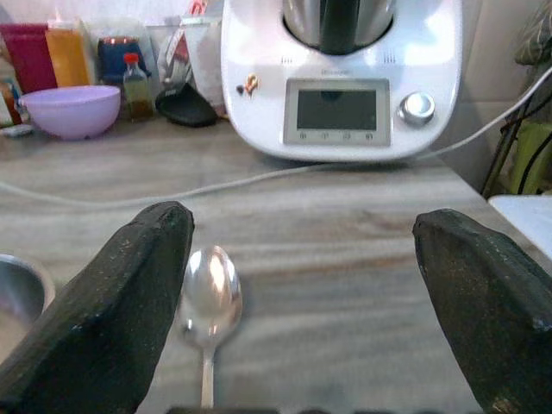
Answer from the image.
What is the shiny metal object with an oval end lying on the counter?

It is a metal spoon.

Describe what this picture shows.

Two dark gripper fingers reach over a grey streaked countertop with a spoon on it, with a white kitchen appliance, a purple bowl and various containers toward the back.

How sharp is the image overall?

The image is rather soft and slightly blurry, with little fine detail.

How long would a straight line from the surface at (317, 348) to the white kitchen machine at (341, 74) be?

They're about 327 millimeters apart.

